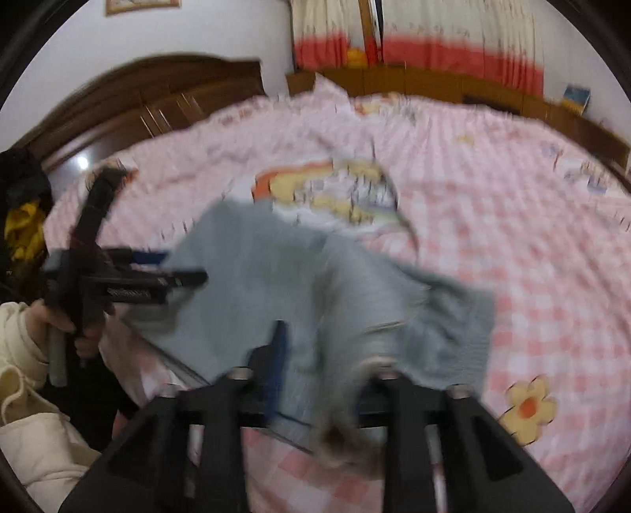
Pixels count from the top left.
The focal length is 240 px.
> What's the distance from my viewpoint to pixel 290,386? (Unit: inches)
The distance between the lens and pixel 290,386 is 5.9in.
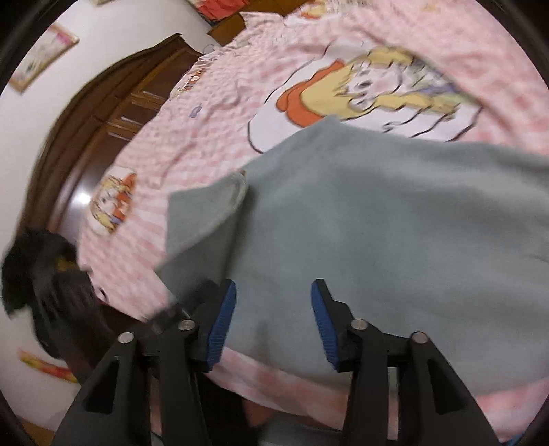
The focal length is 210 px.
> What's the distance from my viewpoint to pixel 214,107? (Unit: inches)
The distance between the lens and pixel 214,107 is 16.5in.
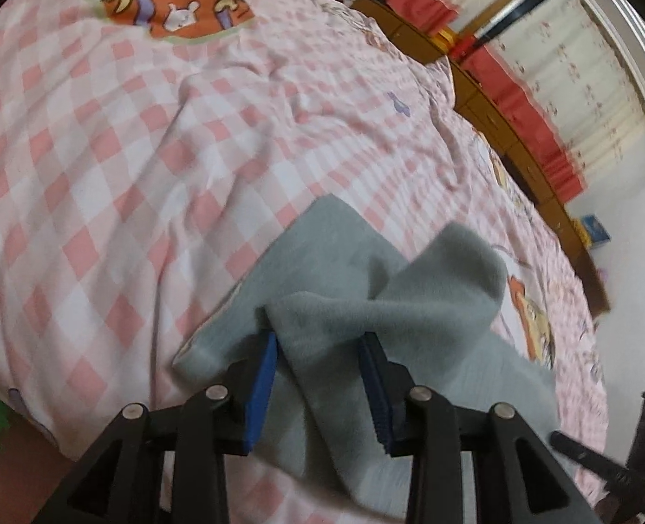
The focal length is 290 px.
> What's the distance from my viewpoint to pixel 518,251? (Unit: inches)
The distance between the lens and pixel 518,251 is 18.1in.
